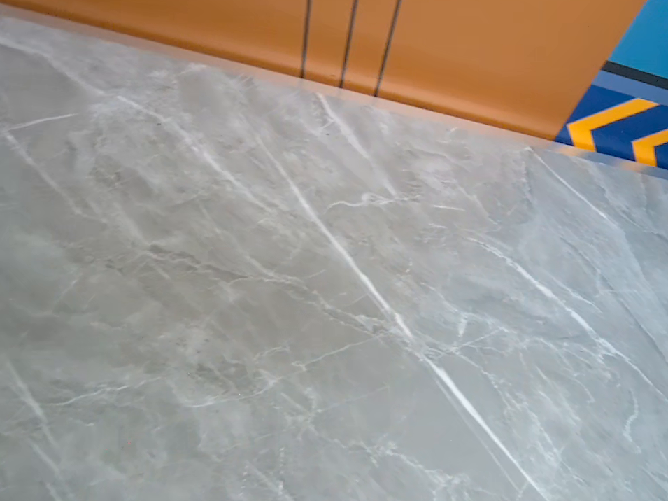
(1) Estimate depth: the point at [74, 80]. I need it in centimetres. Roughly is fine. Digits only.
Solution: 41
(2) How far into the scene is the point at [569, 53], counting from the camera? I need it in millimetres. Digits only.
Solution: 419
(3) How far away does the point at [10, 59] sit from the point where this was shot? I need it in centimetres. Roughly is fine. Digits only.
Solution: 41
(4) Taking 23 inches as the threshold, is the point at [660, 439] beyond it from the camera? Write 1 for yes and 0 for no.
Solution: 0
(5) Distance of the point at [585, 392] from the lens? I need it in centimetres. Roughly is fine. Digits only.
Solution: 32
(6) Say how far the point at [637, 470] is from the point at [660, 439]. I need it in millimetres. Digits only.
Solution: 35
